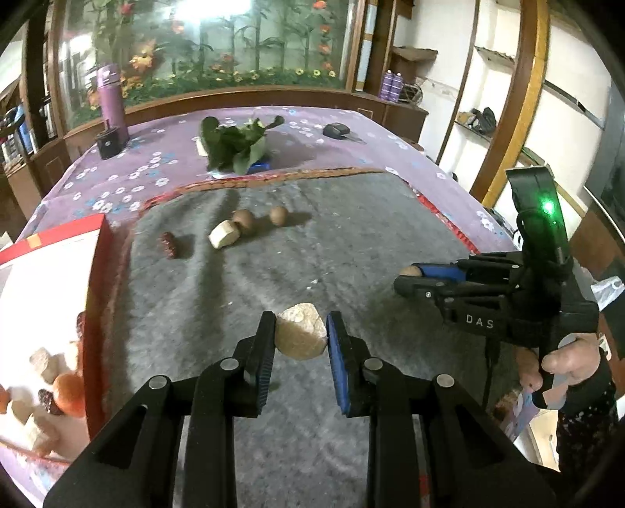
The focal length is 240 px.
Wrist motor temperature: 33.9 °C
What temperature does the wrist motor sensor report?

33.9 °C

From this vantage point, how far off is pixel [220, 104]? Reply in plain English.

The distance from the camera to pixel [220, 104] is 1.082 meters.

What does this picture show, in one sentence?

Two black gripper devices, one of them held by a visible hand, are being used over a cloth-covered surface scattered with small lumpy objects.

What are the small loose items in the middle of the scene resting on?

A grey cloth

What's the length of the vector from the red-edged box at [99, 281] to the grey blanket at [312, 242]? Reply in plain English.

The direct distance between the red-edged box at [99, 281] and the grey blanket at [312, 242] works out to 0.220 meters.

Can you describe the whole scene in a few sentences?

A black gripper holds a pale, rough lump above a grey cloth laid over a purple flowered covering, with a few small brown and whitish items and a leafy green object further back. On the right, a person's hand holds a second black gripper device with a green light, and on the left is a red-edged box with more small items in it. Behind are a glass panel with plants and flowers, and some shelves.

